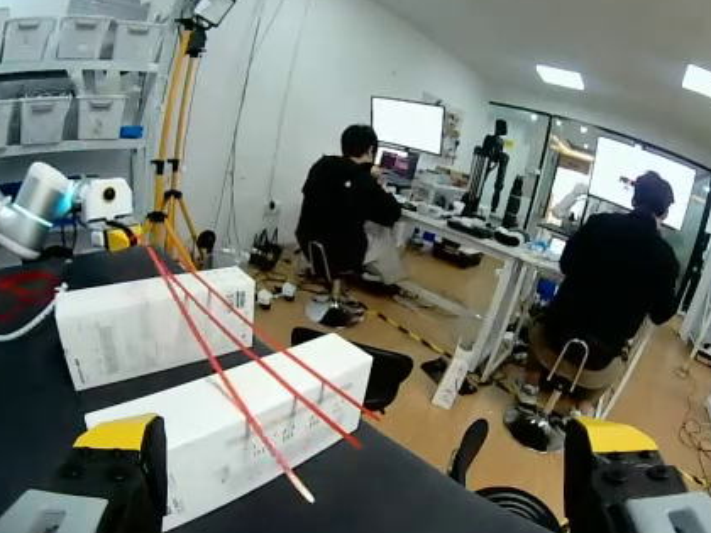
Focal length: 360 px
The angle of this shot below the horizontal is 20°.
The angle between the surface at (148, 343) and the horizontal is 90°.
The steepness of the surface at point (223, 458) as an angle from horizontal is 89°.
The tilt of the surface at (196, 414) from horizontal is 1°.
